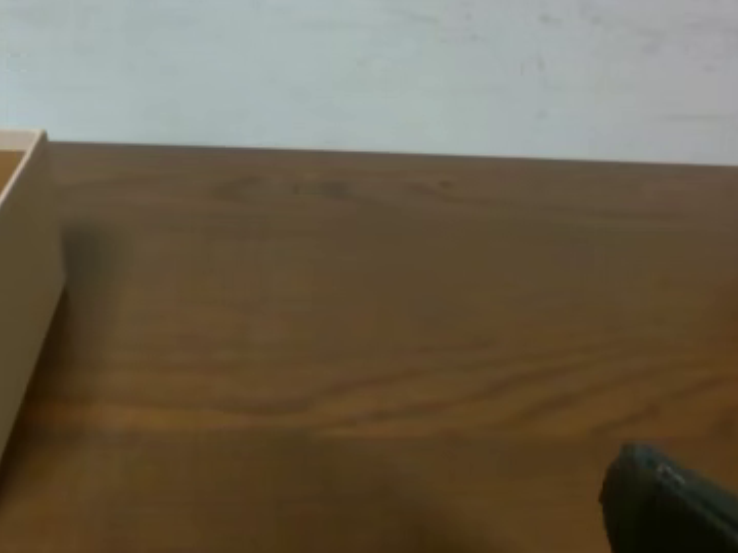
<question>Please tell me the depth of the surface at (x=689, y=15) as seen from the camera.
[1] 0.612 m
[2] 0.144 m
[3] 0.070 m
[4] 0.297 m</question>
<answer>1</answer>
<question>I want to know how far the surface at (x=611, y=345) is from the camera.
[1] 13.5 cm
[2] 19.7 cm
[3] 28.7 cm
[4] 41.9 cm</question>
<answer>4</answer>
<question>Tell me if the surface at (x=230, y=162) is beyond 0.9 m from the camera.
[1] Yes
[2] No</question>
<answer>2</answer>
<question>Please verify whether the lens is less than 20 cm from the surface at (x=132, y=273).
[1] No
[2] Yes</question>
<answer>1</answer>
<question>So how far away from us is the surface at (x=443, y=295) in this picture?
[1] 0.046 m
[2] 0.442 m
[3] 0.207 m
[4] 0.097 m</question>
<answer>2</answer>
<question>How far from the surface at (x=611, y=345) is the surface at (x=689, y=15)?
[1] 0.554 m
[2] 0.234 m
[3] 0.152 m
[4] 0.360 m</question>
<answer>4</answer>
